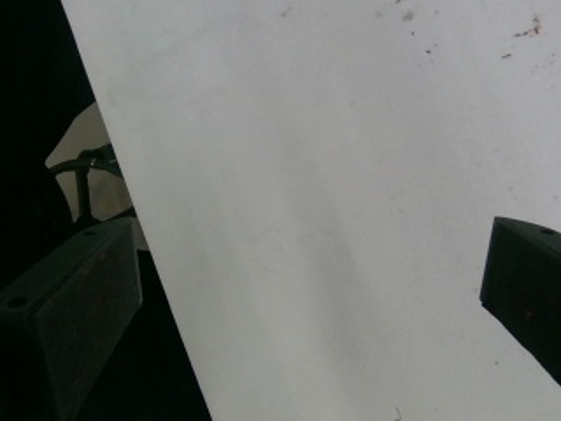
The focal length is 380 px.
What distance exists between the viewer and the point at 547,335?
77 mm

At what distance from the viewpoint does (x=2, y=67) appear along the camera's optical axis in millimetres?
357

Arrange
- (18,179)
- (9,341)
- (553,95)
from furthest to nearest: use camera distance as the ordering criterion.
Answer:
(18,179) > (553,95) > (9,341)

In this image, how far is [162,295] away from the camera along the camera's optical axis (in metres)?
0.346

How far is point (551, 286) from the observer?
7.5 centimetres

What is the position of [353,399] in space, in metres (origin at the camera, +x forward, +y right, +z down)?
(0.213, 0.041, 0.106)

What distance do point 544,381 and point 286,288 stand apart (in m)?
0.148

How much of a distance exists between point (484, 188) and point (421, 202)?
3.4 centimetres

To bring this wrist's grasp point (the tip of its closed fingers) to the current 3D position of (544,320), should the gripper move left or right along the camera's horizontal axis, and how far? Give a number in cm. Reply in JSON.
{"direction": "right", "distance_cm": 4.6}

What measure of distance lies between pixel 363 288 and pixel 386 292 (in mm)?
13

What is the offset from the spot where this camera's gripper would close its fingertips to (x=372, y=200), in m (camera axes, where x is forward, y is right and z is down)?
(0.099, 0.043, -0.012)

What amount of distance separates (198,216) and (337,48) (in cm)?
12.3

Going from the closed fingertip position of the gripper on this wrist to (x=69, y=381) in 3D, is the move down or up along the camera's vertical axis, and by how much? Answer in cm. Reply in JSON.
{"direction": "down", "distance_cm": 2.4}

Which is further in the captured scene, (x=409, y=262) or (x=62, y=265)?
(x=409, y=262)

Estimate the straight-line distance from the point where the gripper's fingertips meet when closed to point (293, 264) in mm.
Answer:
106

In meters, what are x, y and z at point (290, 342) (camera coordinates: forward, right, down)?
(0.216, 0.005, 0.075)

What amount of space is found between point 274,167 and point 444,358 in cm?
14.1

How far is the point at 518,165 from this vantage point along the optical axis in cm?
20.5

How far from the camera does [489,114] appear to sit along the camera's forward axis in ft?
0.677

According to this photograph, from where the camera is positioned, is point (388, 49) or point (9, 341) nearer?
point (9, 341)

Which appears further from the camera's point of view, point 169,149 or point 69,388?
point 169,149

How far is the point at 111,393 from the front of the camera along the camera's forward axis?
325mm

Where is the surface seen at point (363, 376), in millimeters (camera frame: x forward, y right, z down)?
(213, 47, 93)

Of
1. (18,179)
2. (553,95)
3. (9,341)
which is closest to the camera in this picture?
(9,341)

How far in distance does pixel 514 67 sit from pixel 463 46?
0.029m

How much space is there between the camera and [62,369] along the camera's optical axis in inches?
2.56

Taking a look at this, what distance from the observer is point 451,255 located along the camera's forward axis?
0.208m
